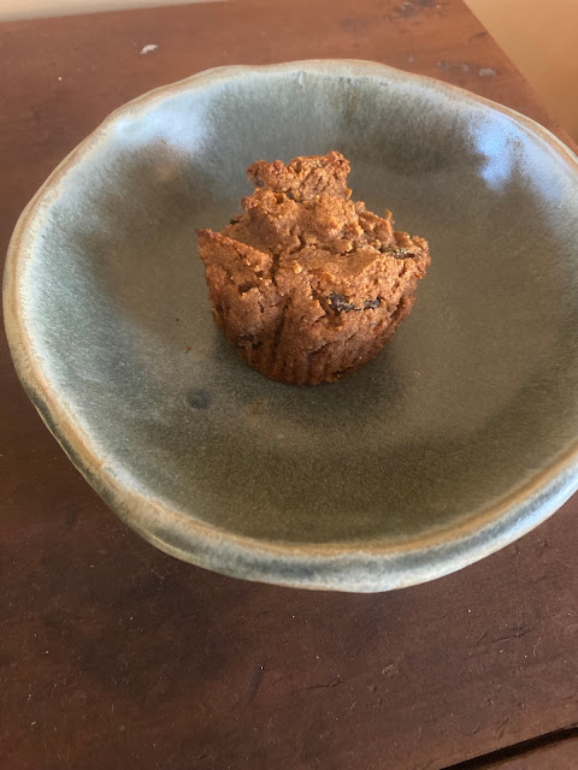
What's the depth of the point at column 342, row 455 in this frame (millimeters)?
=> 274
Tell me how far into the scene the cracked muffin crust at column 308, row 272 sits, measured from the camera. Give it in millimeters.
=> 266
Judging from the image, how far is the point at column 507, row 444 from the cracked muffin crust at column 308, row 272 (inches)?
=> 3.0
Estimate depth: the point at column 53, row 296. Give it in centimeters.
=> 26.8
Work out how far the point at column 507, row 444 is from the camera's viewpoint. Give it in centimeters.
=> 26.0
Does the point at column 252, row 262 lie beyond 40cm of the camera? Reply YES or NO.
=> NO
